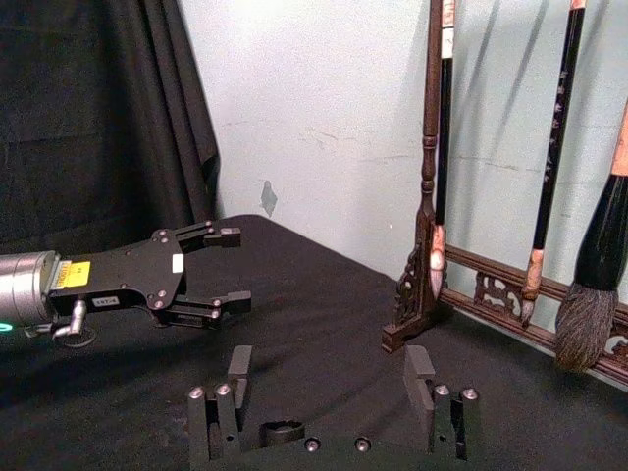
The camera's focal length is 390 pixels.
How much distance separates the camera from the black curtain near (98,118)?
~0.809 m
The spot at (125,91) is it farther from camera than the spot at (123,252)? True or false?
true
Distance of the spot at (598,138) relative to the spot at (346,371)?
~0.285 m
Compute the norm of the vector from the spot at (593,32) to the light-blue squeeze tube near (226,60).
no light-blue squeeze tube visible
